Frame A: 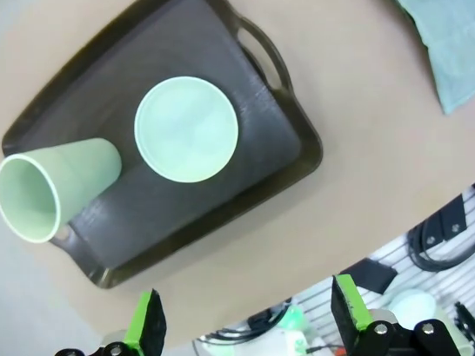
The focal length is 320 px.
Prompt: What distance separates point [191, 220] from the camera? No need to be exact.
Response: 42 centimeters

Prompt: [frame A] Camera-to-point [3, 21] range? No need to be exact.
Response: 36 centimeters

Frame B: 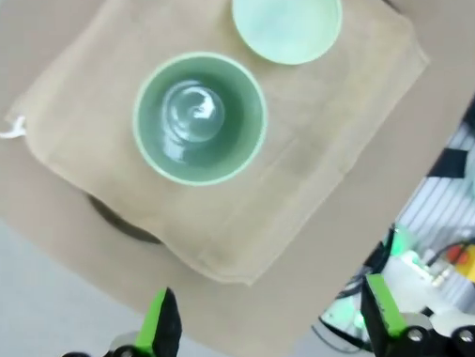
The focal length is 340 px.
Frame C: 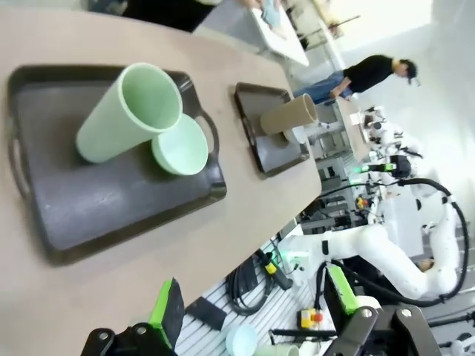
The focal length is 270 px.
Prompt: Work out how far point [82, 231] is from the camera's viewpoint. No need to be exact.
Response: 33 centimeters

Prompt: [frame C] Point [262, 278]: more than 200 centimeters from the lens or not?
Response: no

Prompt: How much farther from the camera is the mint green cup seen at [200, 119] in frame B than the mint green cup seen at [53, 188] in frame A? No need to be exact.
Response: 13 centimeters

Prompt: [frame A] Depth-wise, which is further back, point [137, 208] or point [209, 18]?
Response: point [137, 208]

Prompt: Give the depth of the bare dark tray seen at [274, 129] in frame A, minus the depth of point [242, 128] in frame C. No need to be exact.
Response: -36 centimeters

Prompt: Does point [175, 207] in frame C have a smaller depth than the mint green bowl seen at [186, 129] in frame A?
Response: no

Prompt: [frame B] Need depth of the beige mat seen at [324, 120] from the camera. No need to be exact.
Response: 38 centimeters

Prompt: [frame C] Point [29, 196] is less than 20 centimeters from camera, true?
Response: no

